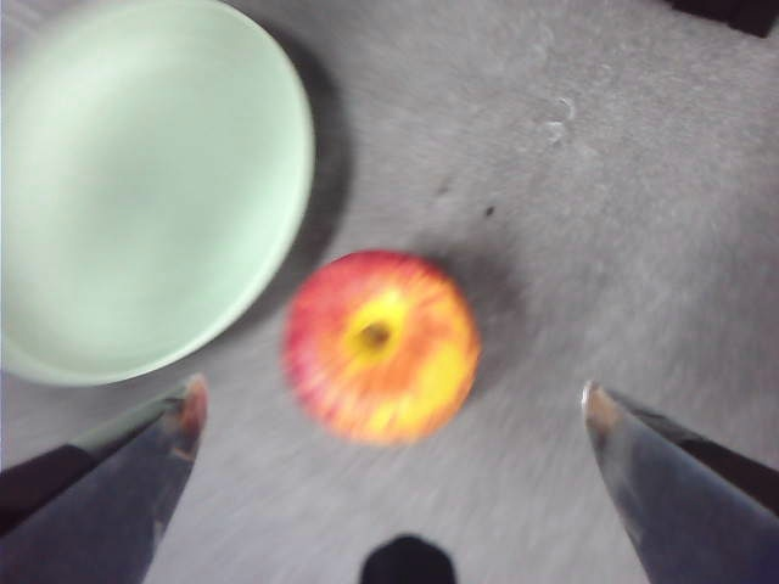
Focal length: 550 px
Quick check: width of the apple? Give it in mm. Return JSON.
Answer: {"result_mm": 67}
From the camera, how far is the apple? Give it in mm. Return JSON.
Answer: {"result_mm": 183}
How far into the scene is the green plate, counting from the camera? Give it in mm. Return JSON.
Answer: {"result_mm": 294}
